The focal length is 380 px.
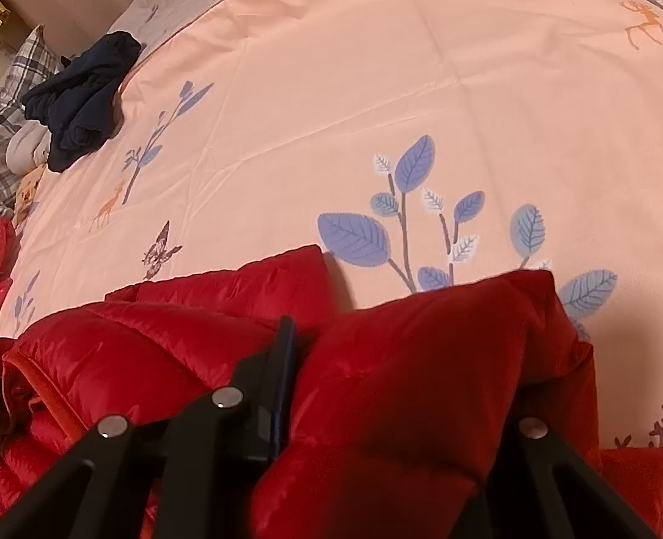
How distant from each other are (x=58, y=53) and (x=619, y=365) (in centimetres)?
191.1

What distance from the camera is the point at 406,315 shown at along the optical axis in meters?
0.096

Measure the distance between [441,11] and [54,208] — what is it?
70.7cm

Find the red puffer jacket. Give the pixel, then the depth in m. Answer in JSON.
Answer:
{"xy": [381, 382], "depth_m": 0.075}

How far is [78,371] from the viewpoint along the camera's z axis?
13.2cm

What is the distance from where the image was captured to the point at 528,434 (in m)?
0.072

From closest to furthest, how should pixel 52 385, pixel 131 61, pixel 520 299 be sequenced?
pixel 520 299 → pixel 52 385 → pixel 131 61

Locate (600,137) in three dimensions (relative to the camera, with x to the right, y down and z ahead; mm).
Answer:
(151, -69, 161)

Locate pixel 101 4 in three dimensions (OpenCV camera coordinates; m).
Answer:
(-0.896, -1.000, 0.976)

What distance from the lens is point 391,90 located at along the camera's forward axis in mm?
262

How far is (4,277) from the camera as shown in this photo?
0.556 metres

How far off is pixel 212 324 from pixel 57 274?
43.1cm

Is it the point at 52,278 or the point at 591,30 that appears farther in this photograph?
the point at 52,278

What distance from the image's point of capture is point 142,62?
52.6cm

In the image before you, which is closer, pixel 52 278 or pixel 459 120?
pixel 459 120

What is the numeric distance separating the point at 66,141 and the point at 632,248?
0.823m

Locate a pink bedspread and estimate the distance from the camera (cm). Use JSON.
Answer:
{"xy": [381, 76], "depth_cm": 27.7}

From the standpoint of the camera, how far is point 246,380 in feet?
0.297

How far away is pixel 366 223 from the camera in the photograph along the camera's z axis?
217 mm

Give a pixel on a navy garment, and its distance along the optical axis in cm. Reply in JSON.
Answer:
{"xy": [82, 101], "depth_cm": 53.6}
